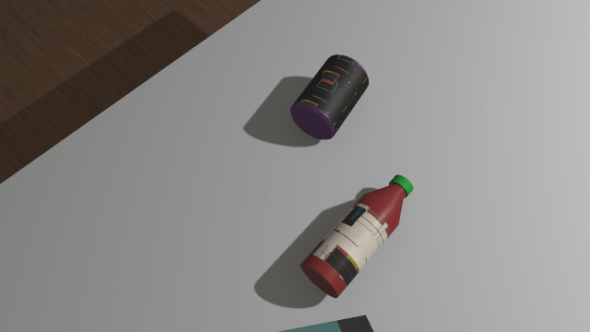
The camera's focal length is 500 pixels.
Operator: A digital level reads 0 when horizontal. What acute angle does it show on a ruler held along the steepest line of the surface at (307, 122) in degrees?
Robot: 90 deg
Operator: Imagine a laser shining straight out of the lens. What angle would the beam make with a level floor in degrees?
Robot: 61 deg
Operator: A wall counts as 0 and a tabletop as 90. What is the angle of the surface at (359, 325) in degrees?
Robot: 43 deg
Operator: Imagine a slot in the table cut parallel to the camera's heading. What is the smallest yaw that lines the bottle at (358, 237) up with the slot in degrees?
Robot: 43 deg
